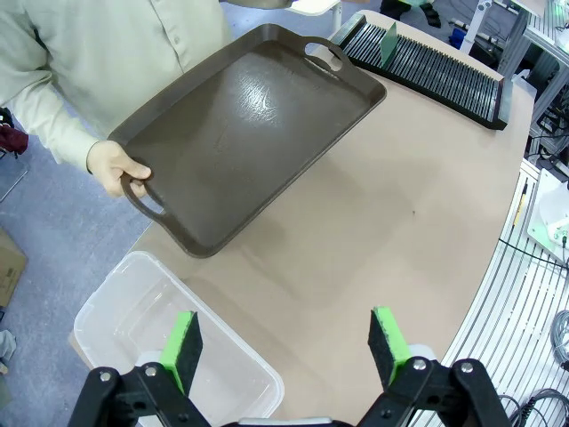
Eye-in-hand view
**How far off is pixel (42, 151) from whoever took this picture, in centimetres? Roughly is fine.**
approx. 176 cm

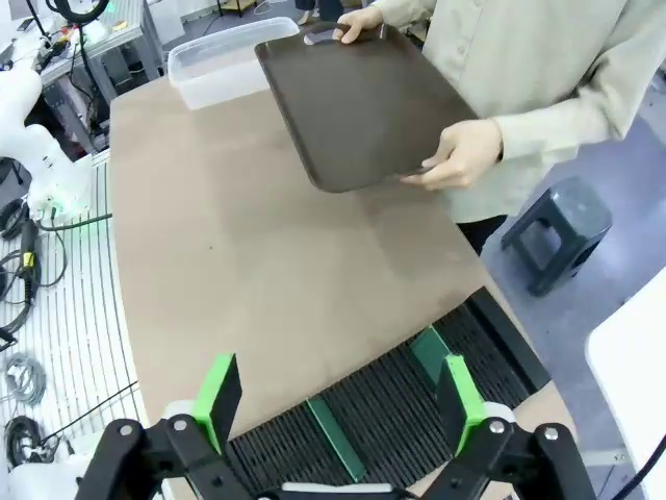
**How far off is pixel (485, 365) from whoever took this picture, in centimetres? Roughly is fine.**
approx. 50 cm

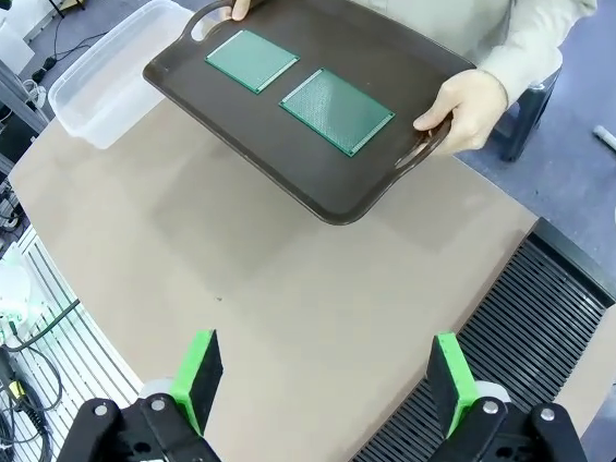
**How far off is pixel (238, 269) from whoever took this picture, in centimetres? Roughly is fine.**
approx. 58 cm

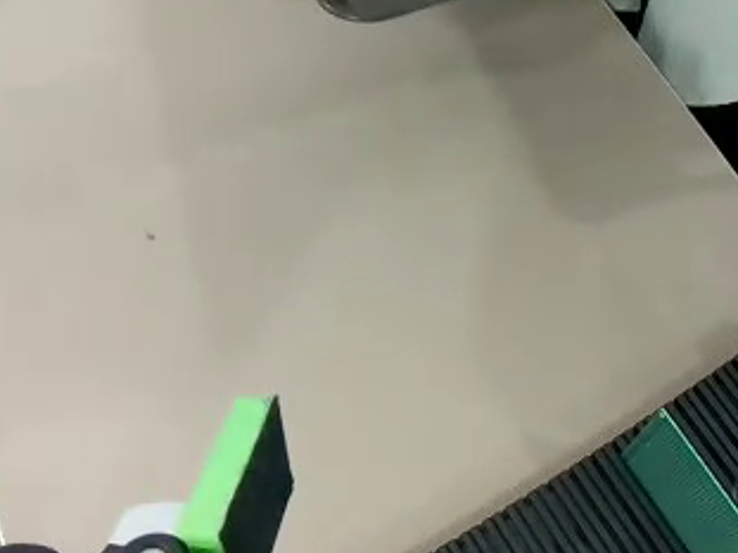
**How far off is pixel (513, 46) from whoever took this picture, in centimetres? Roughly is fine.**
approx. 65 cm

